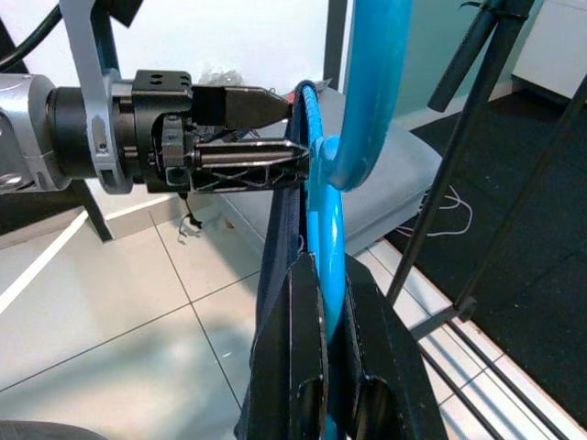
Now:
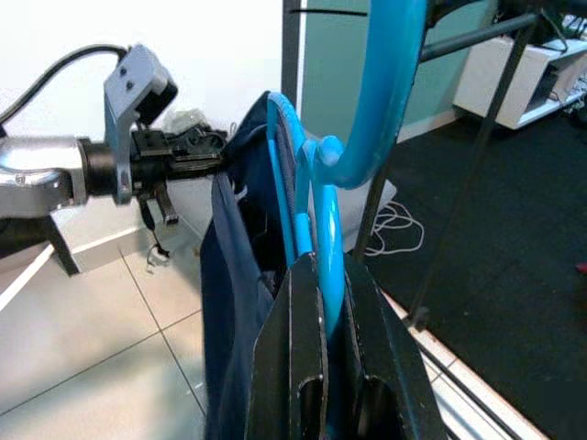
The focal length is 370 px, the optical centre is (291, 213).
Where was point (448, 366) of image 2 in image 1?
[495, 361]
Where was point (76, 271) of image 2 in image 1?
[109, 238]
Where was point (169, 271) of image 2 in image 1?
[201, 243]
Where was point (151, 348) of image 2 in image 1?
[181, 320]
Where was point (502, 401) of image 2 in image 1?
[554, 404]
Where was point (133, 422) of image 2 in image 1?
[162, 392]
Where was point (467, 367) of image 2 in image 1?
[515, 363]
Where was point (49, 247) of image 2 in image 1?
[84, 212]
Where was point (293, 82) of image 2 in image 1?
[338, 44]
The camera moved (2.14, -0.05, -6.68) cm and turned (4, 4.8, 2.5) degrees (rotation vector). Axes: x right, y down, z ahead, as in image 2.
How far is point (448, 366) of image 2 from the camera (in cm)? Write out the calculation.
Match in image 1: (495, 361)
Lens distortion: small
With the camera's turn undone = (495, 361) rotated by (-4, -4.8, -2.5) degrees = (468, 376)
Shift in x = 468 - 448 = 20 px
Pixels from centre = 468 - 291 = 177 px
Depth = (focal length · move right - pixels from centre · move ahead) / shift = (370 · 2.14 - 177 · (-6.68)) / 20 = (791.8 - (-1182.36)) / 20 = 1974.16 / 20 = 98.7 cm
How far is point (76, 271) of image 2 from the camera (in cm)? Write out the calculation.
Match in image 1: (109, 238)
Lens distortion: small
With the camera's turn undone = (109, 238) rotated by (-4, -4.8, -2.5) degrees = (69, 275)
Shift in x = 69 - 76 = -7 px, too small to triangulate
Depth ≈ 122.2 cm
